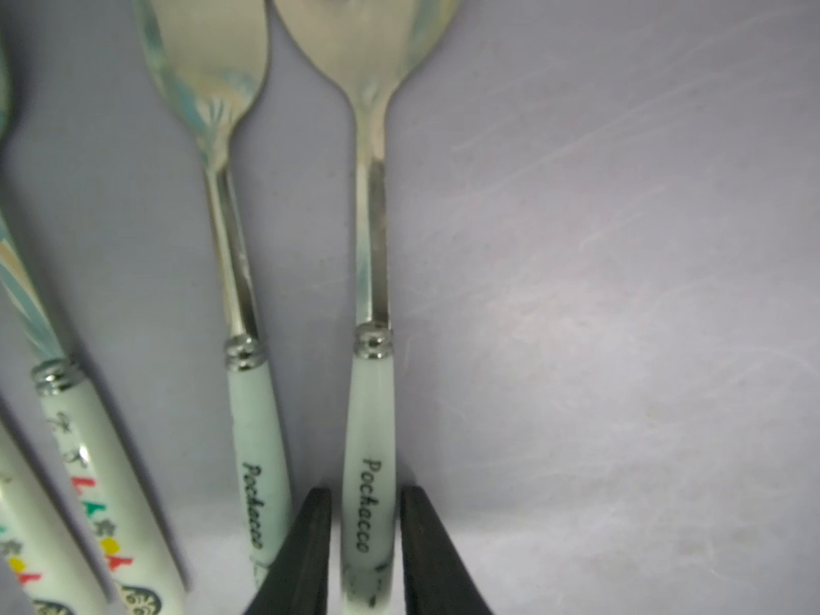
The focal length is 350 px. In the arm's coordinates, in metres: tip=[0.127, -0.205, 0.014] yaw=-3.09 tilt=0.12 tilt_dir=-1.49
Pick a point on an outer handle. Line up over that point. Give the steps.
Outer handle: pixel (371, 405)
Spot straight below the gripper: (365, 500)
Gap right in the picture ~ 0.001 m
Gap up in the picture ~ 0.033 m
Picture right, in the arm's axes = (cos(yaw), sin(yaw)) = (cos(-3.09), sin(-3.09)) = (-0.999, -0.052)
Picture up, in the arm's axes = (-sin(yaw), cos(yaw)) = (0.052, -0.999)
Move = gap right * picture right + gap up * picture up = 0.001 * (-0.999, -0.052) + 0.033 * (0.052, -0.999) = (0.001, -0.033) m
Target = tip + move = (0.127, -0.205) + (0.001, -0.033) = (0.128, -0.238) m
Length of the move = sqrt(0.001**2 + (-0.033)**2) = 0.033 m
Lined up before the move (within 0.02 m)? 0.033 >= 0.02, so no
